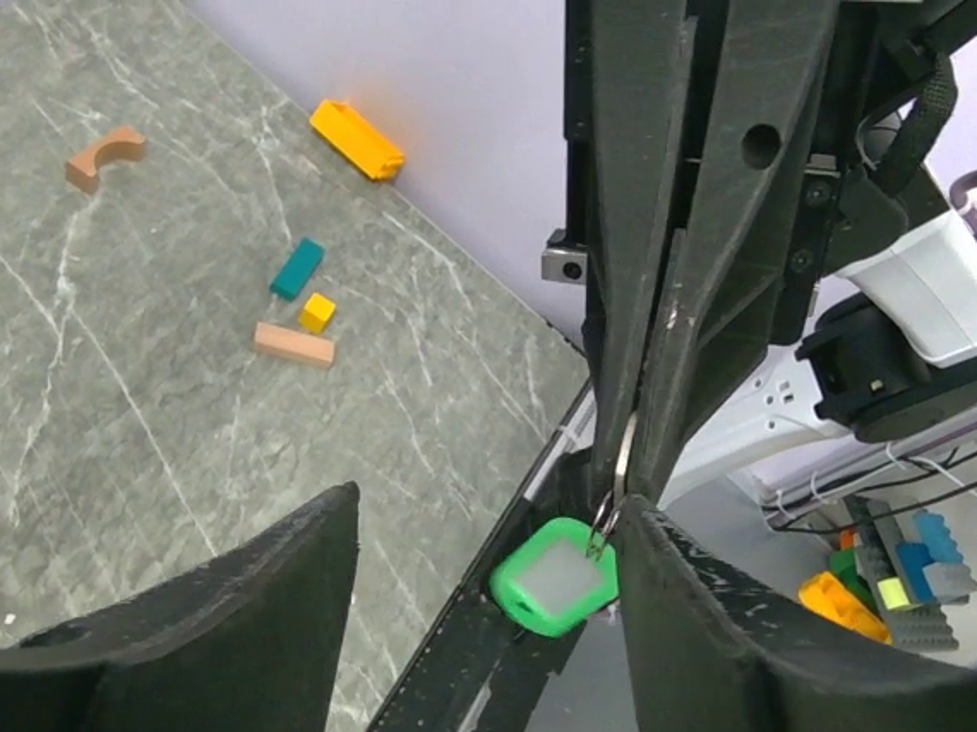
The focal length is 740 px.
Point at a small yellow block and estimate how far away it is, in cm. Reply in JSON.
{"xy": [340, 124], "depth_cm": 85.1}
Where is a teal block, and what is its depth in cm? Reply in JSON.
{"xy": [299, 266], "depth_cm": 74.9}
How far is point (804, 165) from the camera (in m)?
0.175
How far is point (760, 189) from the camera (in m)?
0.154
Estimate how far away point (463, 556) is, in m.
0.708
